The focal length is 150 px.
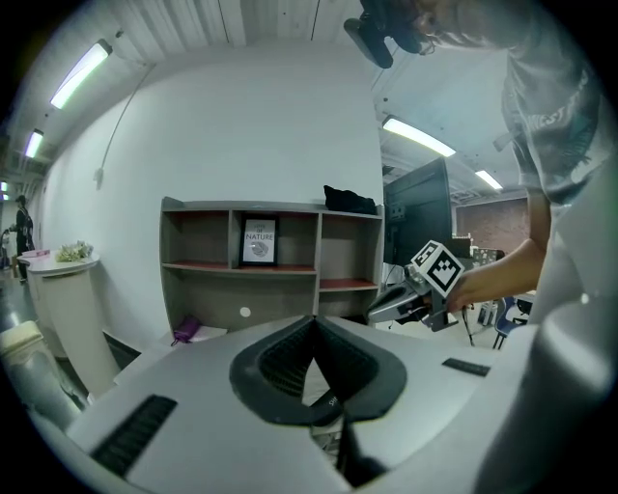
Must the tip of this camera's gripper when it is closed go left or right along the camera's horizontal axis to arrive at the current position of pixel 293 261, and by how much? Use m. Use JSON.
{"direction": "left", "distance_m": 0.092}

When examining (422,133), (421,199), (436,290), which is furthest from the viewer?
(422,133)

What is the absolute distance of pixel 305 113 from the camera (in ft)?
2.06

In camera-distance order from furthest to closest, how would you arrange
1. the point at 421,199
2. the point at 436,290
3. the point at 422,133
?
the point at 422,133 > the point at 421,199 > the point at 436,290

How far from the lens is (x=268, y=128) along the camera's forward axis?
23.90 inches

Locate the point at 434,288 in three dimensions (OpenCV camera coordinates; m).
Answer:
(0.191, 0.063, 0.183)

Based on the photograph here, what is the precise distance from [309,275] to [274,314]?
254mm

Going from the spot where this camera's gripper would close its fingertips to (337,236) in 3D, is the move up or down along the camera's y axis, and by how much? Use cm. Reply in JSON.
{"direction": "up", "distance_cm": 10.5}

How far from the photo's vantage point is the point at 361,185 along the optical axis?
2.259 ft

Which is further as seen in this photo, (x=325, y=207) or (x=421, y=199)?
(x=421, y=199)

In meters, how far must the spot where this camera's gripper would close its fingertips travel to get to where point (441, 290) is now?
0.21

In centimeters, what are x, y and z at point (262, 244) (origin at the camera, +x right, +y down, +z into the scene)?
(-21.2, -1.4, 60.5)

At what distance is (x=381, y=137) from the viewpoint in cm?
176.5

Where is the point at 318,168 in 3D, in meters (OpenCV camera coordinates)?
(0.032, -0.387, 0.652)

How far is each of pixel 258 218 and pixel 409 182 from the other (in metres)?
1.09

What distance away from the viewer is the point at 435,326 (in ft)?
0.64

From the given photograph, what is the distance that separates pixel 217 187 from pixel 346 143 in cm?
69.1

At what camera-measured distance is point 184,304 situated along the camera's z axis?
0.57 meters

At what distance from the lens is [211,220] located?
584 mm

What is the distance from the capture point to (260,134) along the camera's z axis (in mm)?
603

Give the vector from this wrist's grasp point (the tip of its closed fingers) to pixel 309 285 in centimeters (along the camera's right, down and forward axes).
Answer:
(-1.8, 12.2, 55.5)

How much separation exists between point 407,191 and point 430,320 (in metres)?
1.07

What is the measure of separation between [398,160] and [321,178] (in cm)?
251.2

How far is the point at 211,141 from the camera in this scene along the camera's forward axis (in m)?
0.57

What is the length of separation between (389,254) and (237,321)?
4.006 feet

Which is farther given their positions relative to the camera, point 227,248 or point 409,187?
point 409,187

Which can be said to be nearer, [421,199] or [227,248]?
[227,248]
